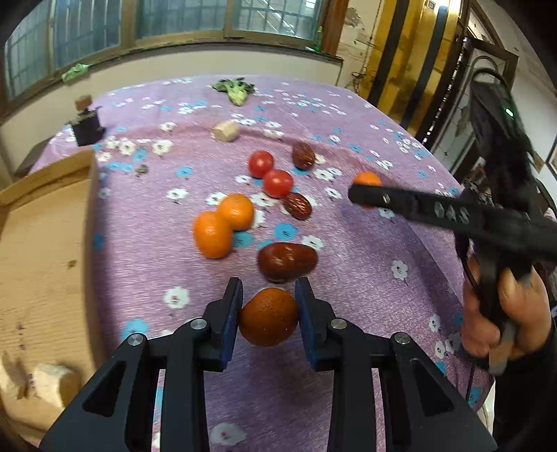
Can you estimate how wide the small orange at column 211, row 229 actually is?

The width across the small orange at column 211, row 229 works out to 2.9cm.

